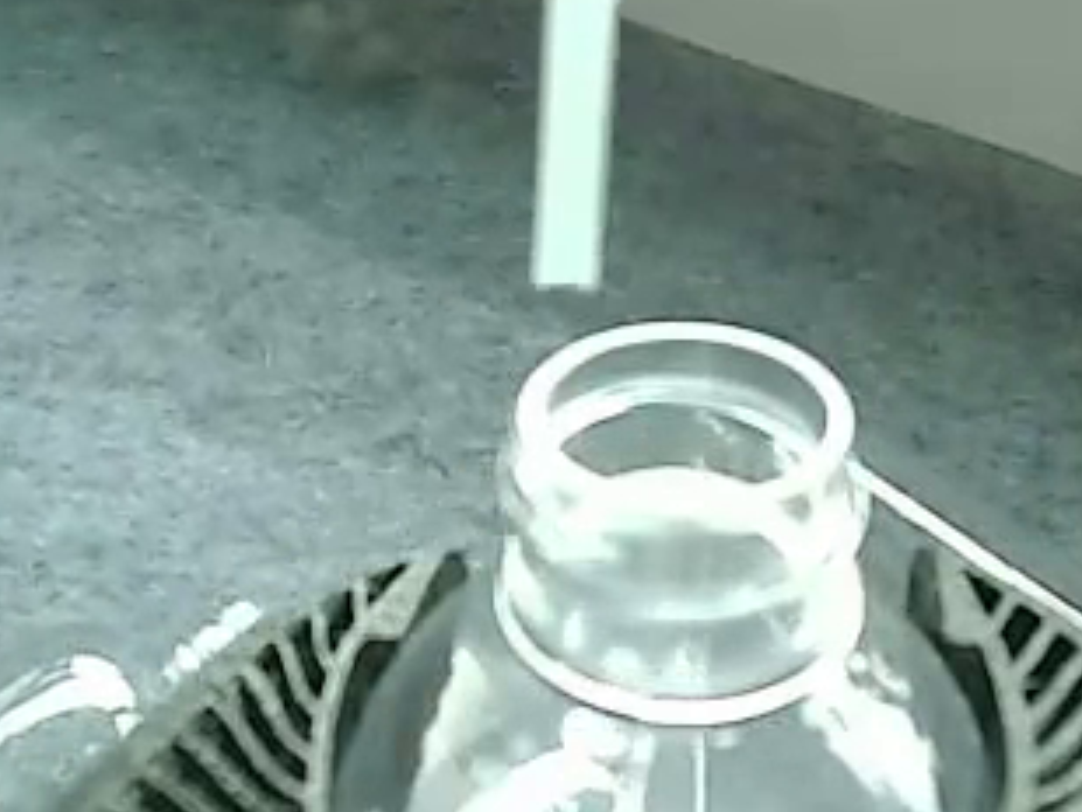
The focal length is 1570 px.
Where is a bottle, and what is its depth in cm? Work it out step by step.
Position in the image: (663, 799)
Edges: (358, 722), (975, 722)
Apparent size = 975 - 358 = 617 px
Physical size ≈ 4.5 cm
Distance from the camera = focal length · physical size / apparent size = 1570 · 4.5 / 617 = 11.5 cm
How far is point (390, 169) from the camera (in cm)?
41.0
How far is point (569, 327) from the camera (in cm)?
36.4
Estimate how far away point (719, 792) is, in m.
0.11
